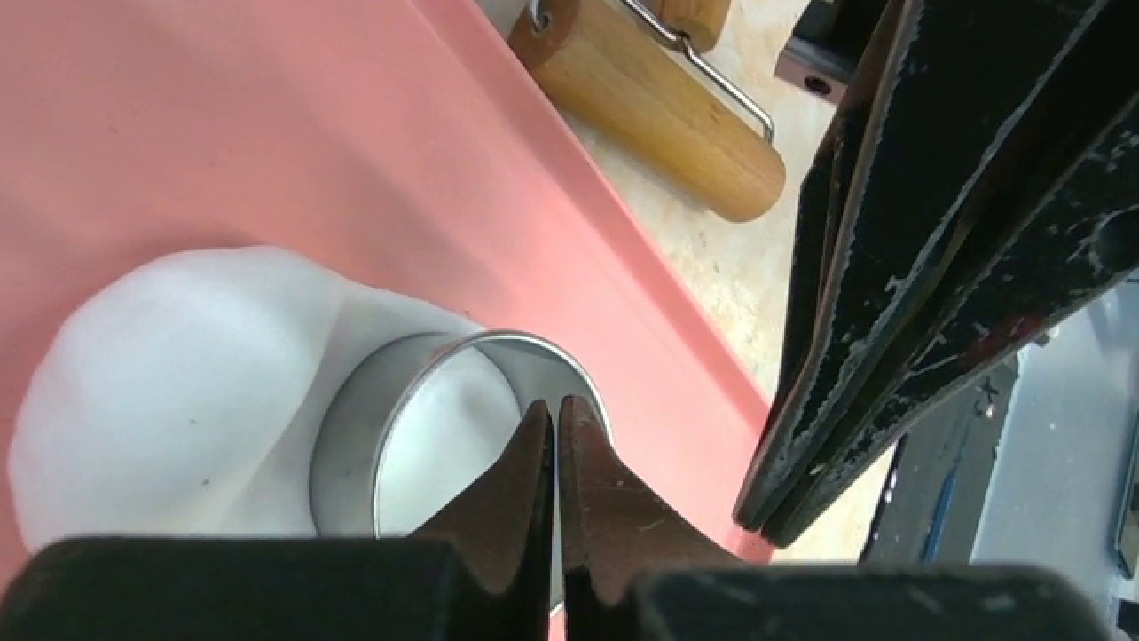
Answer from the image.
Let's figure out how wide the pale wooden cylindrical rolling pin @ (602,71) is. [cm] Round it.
3 cm
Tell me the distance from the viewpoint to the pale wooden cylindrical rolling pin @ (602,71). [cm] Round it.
21 cm
